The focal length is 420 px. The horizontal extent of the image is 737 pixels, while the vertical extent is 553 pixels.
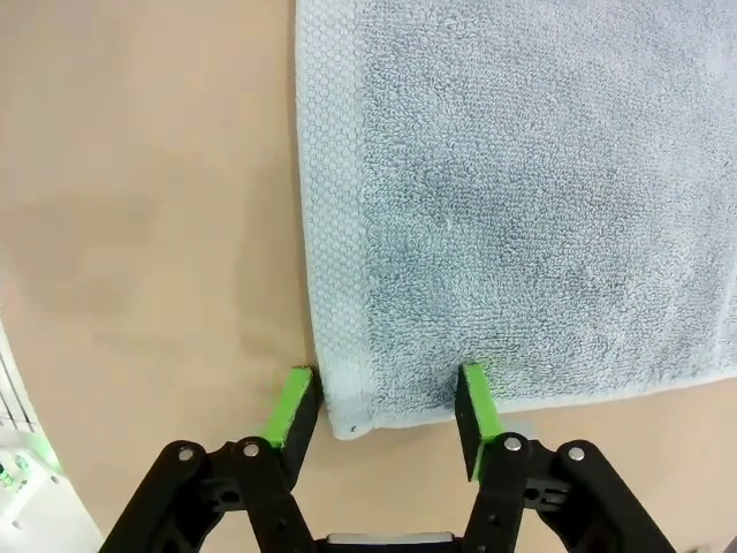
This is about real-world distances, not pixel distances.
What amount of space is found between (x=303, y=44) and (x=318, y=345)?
0.099 meters

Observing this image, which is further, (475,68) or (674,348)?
(674,348)

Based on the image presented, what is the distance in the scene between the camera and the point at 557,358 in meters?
0.151

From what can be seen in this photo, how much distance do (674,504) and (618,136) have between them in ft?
0.836

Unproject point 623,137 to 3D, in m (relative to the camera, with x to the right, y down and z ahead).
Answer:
(0.089, -0.052, 0.121)

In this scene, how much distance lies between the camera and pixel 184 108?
0.372 ft

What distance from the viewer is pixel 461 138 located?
121 mm

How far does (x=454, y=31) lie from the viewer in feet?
0.357

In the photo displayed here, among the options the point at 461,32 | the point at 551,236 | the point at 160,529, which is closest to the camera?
the point at 160,529

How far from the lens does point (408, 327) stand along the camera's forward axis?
0.468ft

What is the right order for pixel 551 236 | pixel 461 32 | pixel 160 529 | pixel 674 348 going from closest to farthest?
pixel 160 529 → pixel 461 32 → pixel 551 236 → pixel 674 348

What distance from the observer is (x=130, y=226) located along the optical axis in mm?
125

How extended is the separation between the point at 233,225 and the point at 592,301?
132 millimetres

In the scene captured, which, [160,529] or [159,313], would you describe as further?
[159,313]

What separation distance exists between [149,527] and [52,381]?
0.414 ft

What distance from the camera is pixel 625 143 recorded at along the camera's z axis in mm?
122

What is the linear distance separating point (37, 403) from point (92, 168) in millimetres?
123

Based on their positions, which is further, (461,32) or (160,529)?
(461,32)

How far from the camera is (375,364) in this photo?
0.147 m

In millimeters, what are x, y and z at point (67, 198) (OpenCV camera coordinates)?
(-109, -31, 120)

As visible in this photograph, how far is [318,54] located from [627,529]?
0.475ft

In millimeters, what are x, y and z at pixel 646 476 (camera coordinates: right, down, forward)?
(161, 112, 187)

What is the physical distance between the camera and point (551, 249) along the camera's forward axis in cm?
13.5
